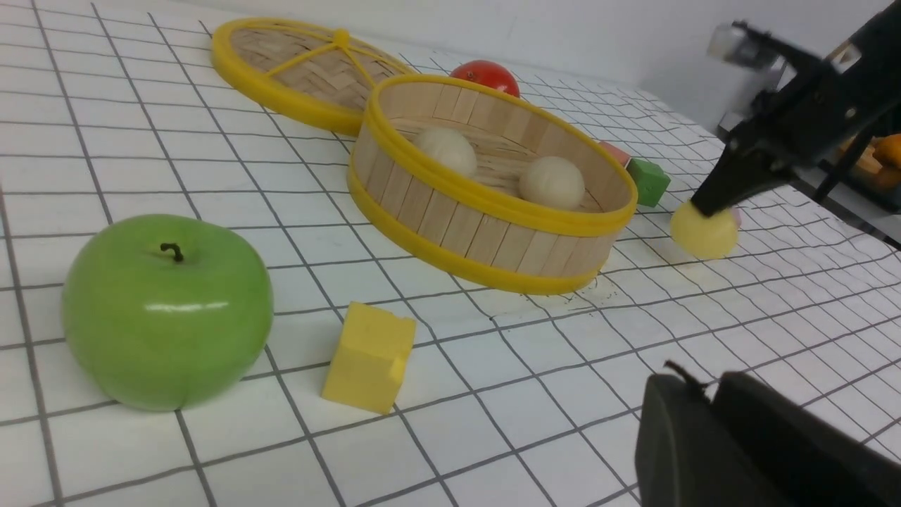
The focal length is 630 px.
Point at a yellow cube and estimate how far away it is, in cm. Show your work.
Pixel: (367, 368)
Opposite edges: (356, 406), (386, 311)
Apparent size = sqrt((386 - 356)^2 + (406 - 311)^2) = 100 px
True size ≈ 4.7 cm
Distance from the camera = focal length * true size / apparent size = 630 * 4.7 / 100 = 29.6 cm
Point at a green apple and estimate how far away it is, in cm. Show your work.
Pixel: (167, 291)
Opposite edges: (167, 215), (167, 410)
Apparent size = 410 - 215 = 195 px
True size ≈ 7.9 cm
Distance from the camera = focal length * true size / apparent size = 630 * 7.9 / 195 = 25.5 cm
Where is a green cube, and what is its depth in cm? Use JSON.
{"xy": [652, 180], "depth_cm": 63.6}
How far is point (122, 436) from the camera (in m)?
0.252
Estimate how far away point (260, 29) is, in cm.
59.1
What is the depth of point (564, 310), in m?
0.442
